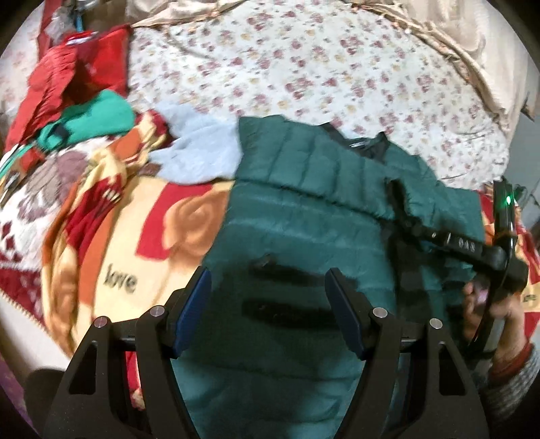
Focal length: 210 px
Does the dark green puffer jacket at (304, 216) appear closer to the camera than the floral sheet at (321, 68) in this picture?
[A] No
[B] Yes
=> [B] Yes
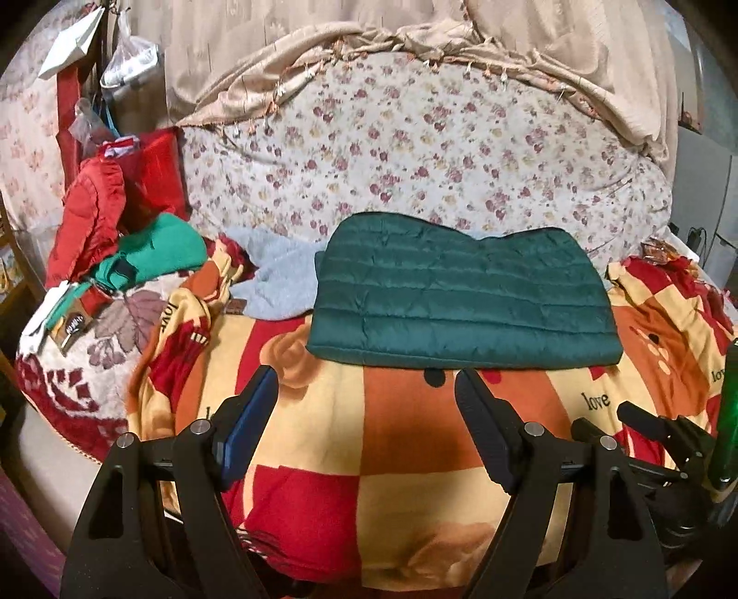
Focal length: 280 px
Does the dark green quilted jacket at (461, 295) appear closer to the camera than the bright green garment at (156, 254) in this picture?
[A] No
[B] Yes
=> [B] Yes
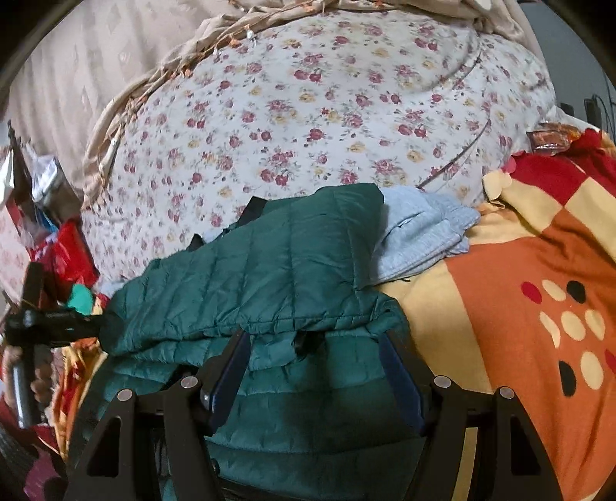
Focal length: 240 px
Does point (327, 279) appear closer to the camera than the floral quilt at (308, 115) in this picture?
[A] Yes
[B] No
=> [A] Yes
